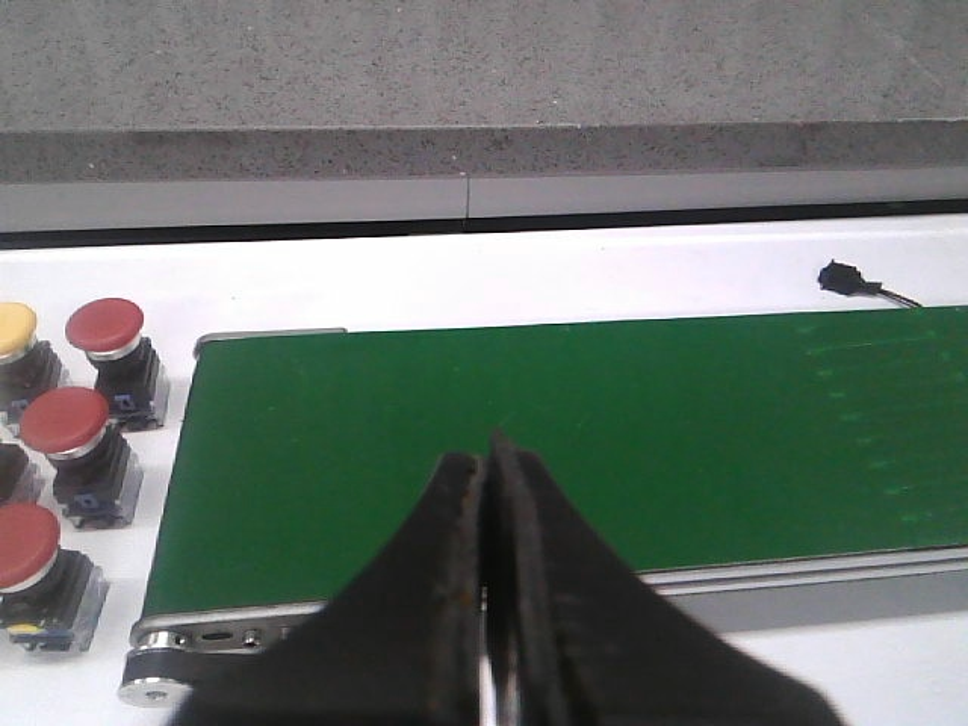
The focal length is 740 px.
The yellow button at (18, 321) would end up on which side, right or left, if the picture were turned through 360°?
left

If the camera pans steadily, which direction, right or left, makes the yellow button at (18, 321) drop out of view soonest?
right

